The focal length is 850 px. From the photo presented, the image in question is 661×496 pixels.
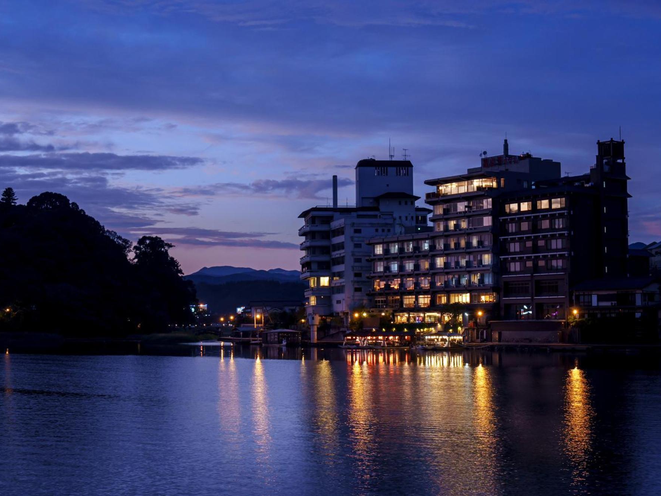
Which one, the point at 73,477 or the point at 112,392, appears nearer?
the point at 73,477

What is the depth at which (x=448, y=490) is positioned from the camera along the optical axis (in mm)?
32168

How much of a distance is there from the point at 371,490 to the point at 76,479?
1204cm

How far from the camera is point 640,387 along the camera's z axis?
223ft

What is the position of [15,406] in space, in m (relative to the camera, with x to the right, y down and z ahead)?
(-21.03, 10.57, 56.94)

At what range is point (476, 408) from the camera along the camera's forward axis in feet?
178

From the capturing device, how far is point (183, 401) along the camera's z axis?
60124 mm

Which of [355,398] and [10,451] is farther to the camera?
[355,398]

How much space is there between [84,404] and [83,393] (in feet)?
24.9

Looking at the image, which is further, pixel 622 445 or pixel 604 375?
pixel 604 375

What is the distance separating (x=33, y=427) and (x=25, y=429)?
1006 millimetres

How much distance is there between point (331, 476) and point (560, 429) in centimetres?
1691

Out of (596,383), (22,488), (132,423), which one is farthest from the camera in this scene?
(596,383)

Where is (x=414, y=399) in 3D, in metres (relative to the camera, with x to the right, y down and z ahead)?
(5.88, 10.55, 59.00)

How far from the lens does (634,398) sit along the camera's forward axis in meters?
60.7

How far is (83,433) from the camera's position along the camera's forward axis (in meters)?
45.6

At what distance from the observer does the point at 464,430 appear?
45481 mm

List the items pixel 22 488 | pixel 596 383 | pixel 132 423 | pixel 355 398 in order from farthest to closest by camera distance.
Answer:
pixel 596 383
pixel 355 398
pixel 132 423
pixel 22 488

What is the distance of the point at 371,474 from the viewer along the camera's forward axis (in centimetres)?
3470

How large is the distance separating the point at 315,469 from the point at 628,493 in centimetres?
1258

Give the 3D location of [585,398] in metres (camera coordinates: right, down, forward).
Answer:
(18.19, 10.76, 60.32)

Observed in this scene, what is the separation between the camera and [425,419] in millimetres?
49500

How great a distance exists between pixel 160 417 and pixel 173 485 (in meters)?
19.2
